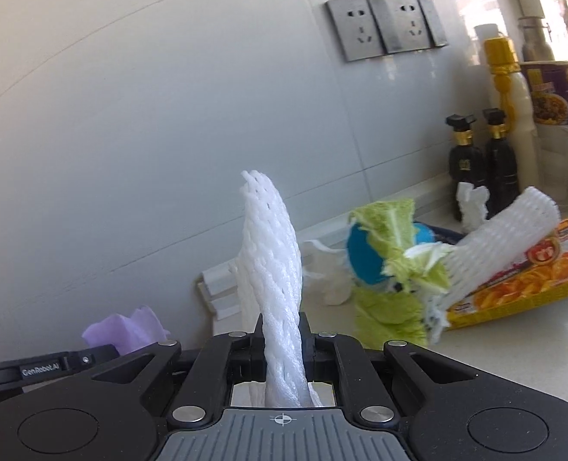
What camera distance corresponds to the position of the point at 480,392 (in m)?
0.055

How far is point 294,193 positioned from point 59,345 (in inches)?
17.05

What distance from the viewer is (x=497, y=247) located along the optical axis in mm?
224

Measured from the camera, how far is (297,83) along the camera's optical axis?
35.9 cm

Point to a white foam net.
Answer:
(272, 256)

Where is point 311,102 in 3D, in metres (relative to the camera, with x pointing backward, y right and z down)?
(-0.371, 0.034, -0.156)

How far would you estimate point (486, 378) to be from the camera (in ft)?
0.197

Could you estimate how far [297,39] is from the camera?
340 mm

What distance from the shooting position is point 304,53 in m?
0.348

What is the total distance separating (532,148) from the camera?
35.2 centimetres

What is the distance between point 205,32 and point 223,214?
224mm

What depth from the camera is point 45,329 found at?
0.384 m

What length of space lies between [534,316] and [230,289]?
0.351m

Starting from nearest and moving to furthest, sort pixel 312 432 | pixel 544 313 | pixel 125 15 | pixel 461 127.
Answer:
pixel 312 432
pixel 544 313
pixel 125 15
pixel 461 127

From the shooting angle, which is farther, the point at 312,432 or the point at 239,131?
the point at 239,131

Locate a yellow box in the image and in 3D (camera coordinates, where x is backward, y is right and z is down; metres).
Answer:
[541,286], at (-0.202, 0.214, 0.044)

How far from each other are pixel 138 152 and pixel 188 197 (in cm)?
8.3

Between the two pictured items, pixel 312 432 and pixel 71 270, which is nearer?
pixel 312 432

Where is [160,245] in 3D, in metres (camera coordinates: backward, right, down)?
(-0.388, -0.156, 0.019)
